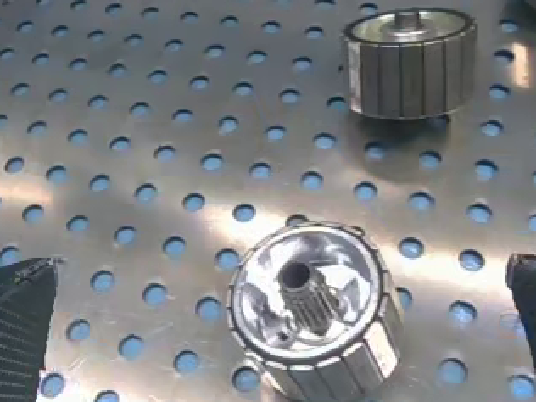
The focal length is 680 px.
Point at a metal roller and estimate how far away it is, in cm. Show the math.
Pixel: (409, 58)
Endpoints: (345, 63), (474, 63)
Apparent span = 474 − 345 = 129 px
Actual span ≈ 3.6 cm
Depth = focal length × actual span ÷ apparent span = 680 × 3.6 ÷ 129 = 19.0 cm
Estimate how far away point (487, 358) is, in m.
0.164
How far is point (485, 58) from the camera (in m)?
0.224
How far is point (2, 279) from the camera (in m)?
0.088
